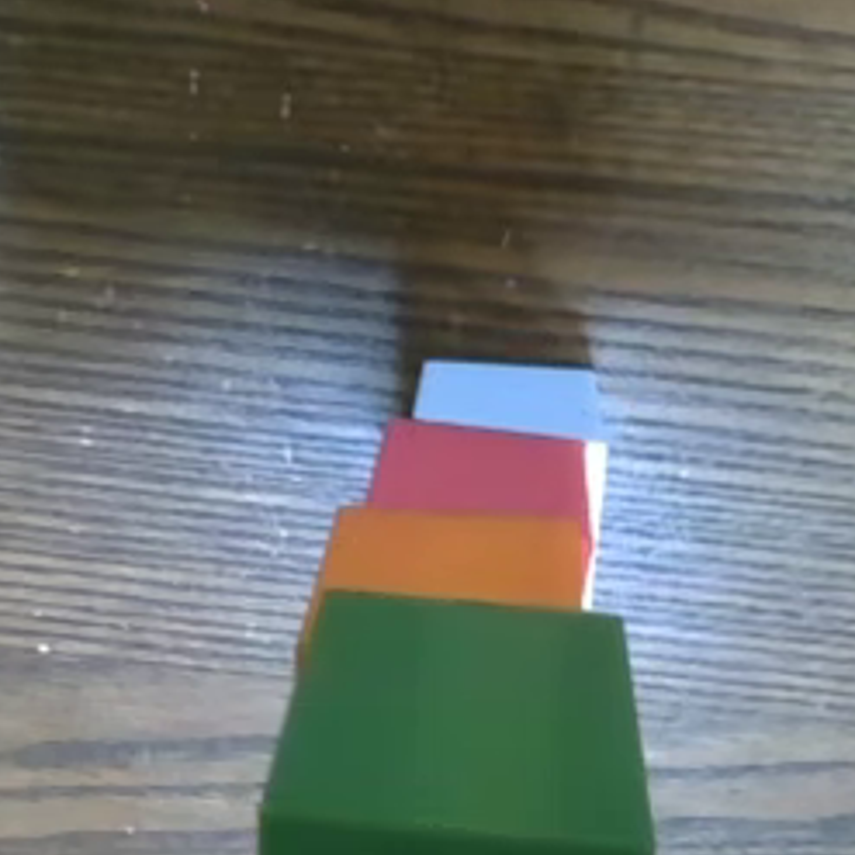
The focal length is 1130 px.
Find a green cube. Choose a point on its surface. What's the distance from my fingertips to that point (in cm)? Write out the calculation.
Where the fingertips would meet: pixel (477, 753), depth: about 9.8 cm
Green cube: pixel (458, 804), depth: about 7.6 cm
Ahead = object depth - fingertip depth = 7.6 - 9.8 = -2.2 cm
Right of the fingertips: about -0.1 cm
Down from the fingertips: about -0.3 cm
Distance = sqrt(ahead^2 + right^2 + down^2) = sqrt((-2.2)^2 + (-0.1)^2 + (-0.3)^2) = 2.2 cm
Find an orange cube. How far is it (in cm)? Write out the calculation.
Location: (458, 559)
Edge pixels: (321, 577), (582, 541)
Size in the image = sqrt((582 - 321)^2 + (577 - 541)^2) = 263 px
Real size: about 2.7 cm
Depth = focal length * real size / size in the image = 1130 * 2.7 / 263 = 11.6 cm
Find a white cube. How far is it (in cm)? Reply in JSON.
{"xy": [507, 399], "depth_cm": 16.2}
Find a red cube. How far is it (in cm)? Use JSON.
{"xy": [489, 469], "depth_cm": 13.3}
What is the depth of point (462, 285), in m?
0.166
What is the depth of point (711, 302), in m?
0.166
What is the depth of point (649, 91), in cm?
15.4
